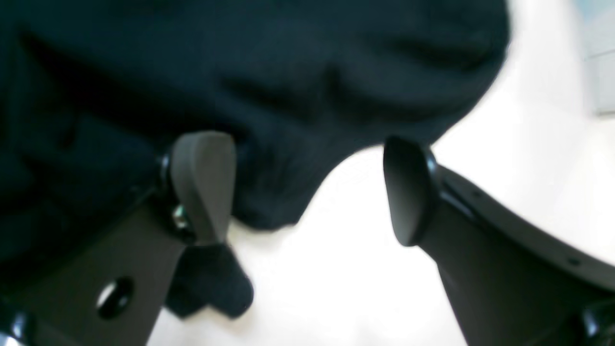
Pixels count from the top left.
Please determine whether pixel 525,84 is closer to the camera than pixel 69,108. (yes/no)
no

Please determine whether pixel 524,98 is closer to the camera than pixel 70,106. (yes/no)
no

Please determine whether pixel 522,109 is closer to the camera than pixel 580,44. (yes/no)
yes

Depth estimate for pixel 557,41, please. (Unit: mm) Digits only.
339

So how far is pixel 69,108 from pixel 580,44 in mm? Digits only.
577

